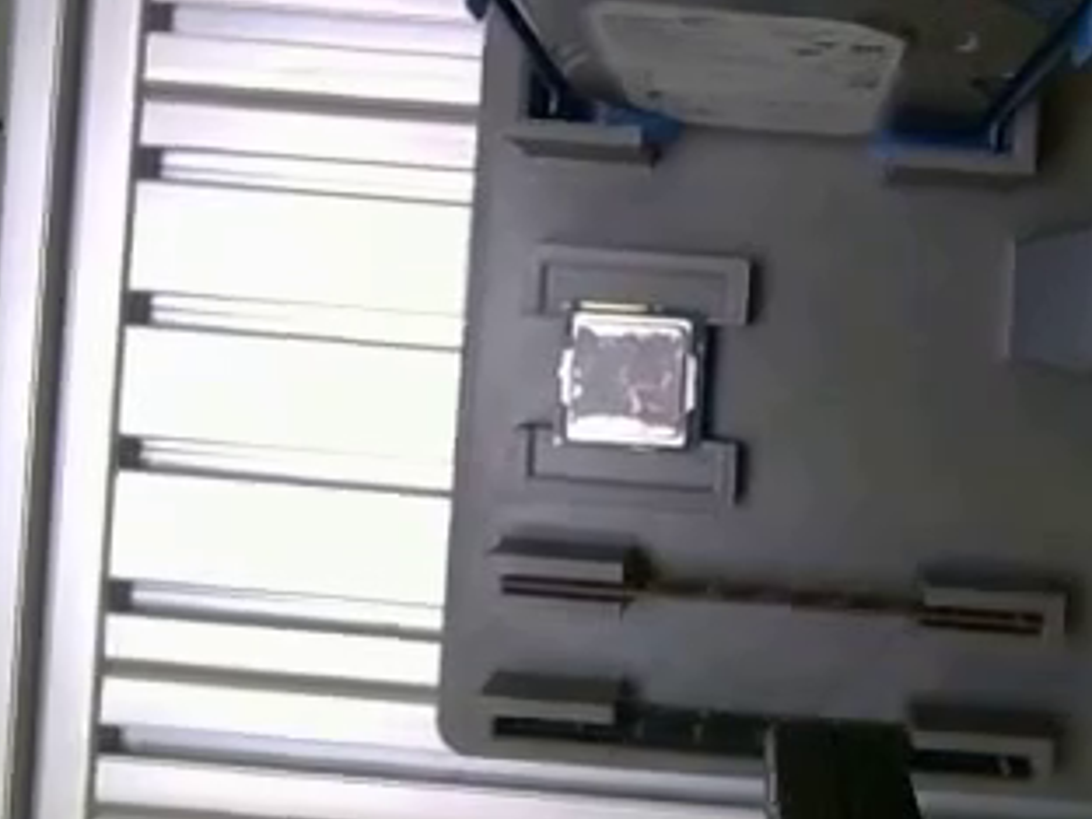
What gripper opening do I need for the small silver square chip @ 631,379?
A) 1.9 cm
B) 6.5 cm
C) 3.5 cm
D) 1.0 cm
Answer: C)
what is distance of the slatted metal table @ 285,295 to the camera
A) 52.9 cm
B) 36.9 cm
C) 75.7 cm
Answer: B)
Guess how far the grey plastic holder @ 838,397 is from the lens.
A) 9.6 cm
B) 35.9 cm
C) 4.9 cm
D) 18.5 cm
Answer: B)
